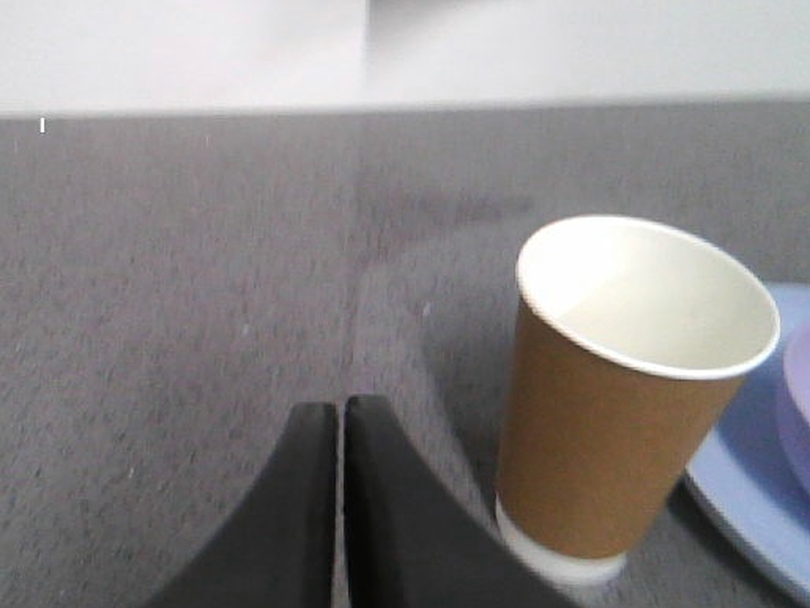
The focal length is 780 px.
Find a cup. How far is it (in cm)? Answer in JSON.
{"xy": [620, 400], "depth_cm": 25.6}
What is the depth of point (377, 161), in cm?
58.2
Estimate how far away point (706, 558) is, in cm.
32.7
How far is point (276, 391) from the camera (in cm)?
39.3
